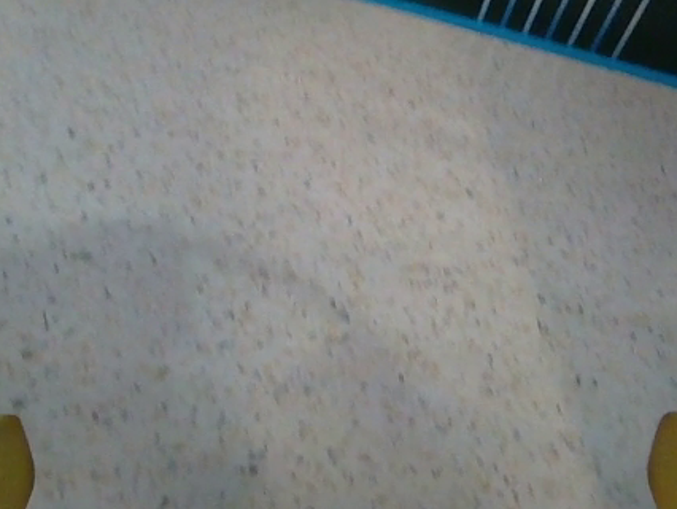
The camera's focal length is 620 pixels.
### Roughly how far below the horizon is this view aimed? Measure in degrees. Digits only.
46

